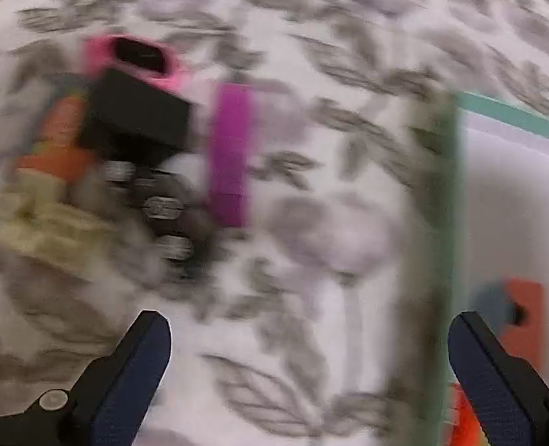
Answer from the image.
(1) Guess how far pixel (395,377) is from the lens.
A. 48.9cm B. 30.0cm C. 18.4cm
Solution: C.
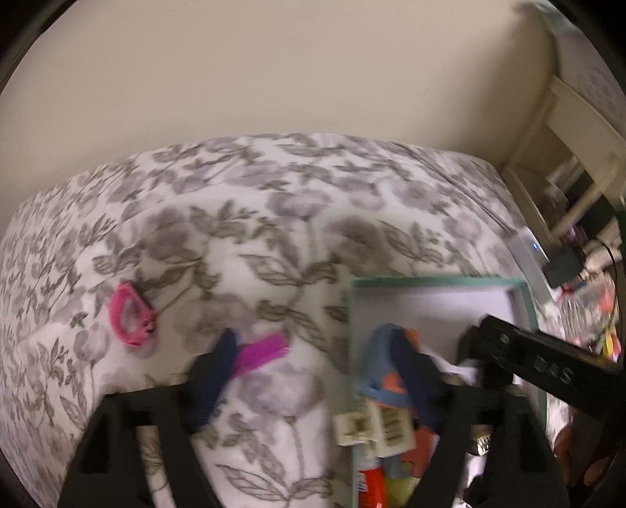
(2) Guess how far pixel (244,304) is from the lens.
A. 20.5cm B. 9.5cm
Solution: A.
